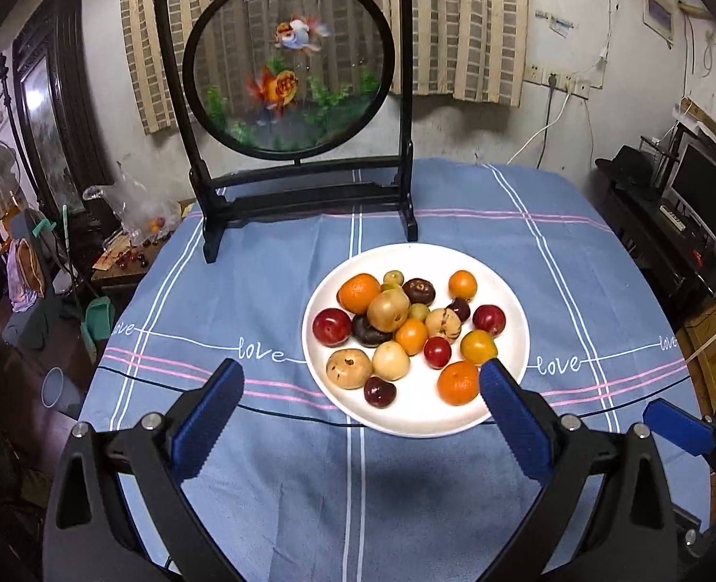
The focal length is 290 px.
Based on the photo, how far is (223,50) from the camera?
0.868 feet

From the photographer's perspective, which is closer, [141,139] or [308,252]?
[308,252]

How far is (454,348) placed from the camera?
0.32 m

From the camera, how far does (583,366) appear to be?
27.8 centimetres

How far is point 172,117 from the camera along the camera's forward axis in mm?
799

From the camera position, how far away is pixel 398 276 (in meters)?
0.36

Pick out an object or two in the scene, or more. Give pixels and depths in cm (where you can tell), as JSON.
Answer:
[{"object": "white plate", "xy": [508, 303], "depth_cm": 32.5}, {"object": "round goldfish panel", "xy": [289, 65], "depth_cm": 30.0}, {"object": "blue checked tablecloth", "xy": [275, 475], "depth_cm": 23.8}, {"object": "thin black cable", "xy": [282, 415]}]

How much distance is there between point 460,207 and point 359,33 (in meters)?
0.34

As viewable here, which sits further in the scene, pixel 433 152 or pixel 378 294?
pixel 433 152

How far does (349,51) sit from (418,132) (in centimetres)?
77.7

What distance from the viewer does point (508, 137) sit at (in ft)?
3.06

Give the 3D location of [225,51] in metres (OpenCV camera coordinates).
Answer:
(-0.183, -0.322, 0.266)

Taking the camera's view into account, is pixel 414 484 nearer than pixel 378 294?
Yes

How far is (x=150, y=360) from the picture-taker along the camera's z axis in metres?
0.31

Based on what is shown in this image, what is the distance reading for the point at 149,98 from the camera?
29.52 inches

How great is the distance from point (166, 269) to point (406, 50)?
1.643 ft

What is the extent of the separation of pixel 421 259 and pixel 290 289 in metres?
0.18

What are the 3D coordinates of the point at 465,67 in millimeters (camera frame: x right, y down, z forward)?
(321, -660, 639)
